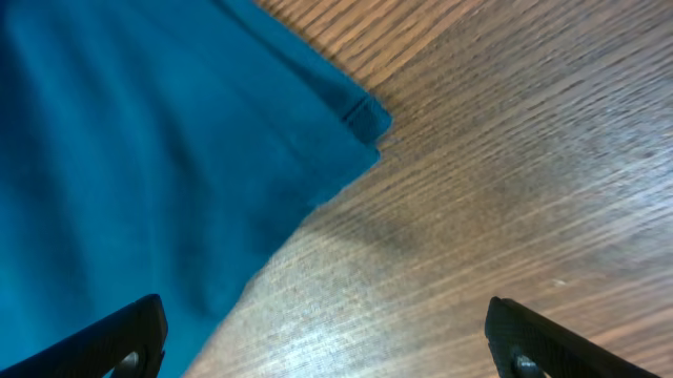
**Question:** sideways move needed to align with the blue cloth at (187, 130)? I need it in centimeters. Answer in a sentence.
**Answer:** The left-right offset of the blue cloth with respect to the end effector is 5.3 cm left.

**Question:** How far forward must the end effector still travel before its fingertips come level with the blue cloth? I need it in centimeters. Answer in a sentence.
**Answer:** Along the gripper's pointing direction, the blue cloth lies ahead of the fingertips by 5.0 cm.

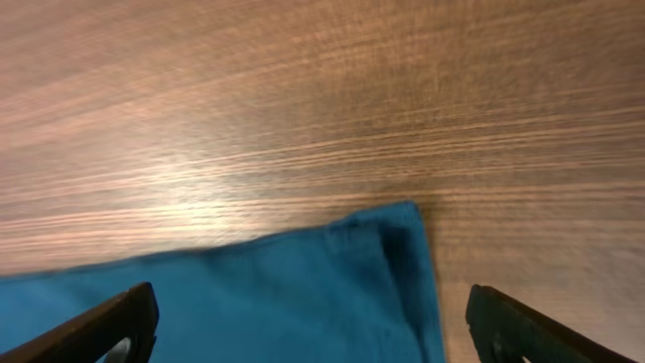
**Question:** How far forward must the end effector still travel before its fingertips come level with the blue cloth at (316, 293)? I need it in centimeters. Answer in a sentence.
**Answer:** Along the gripper's pointing direction, the blue cloth lies ahead of the fingertips by 5.3 cm.

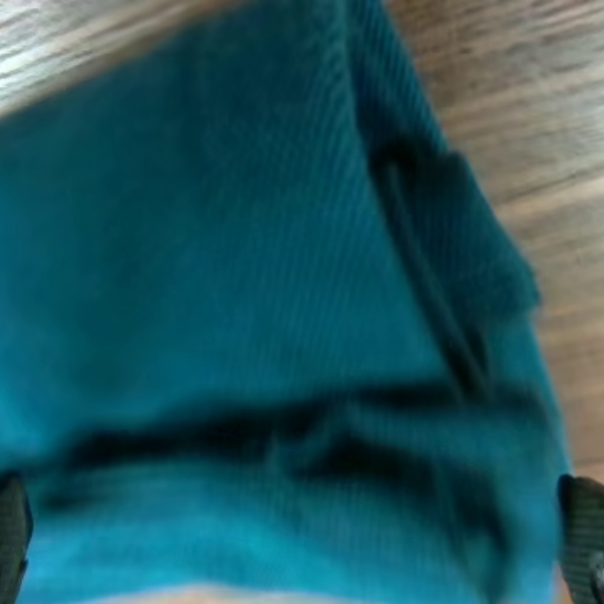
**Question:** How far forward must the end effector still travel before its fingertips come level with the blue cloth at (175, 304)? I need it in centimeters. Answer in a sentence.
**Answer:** Along the gripper's pointing direction, the blue cloth lies ahead of the fingertips by 1.5 cm.

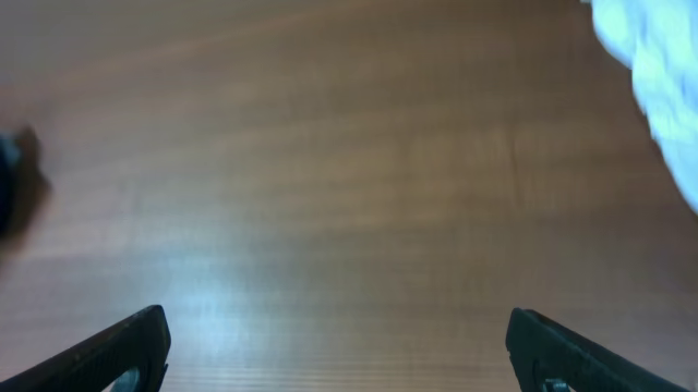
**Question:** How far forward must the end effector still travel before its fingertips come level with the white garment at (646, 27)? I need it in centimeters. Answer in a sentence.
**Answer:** Along the gripper's pointing direction, the white garment lies ahead of the fingertips by 31.9 cm.

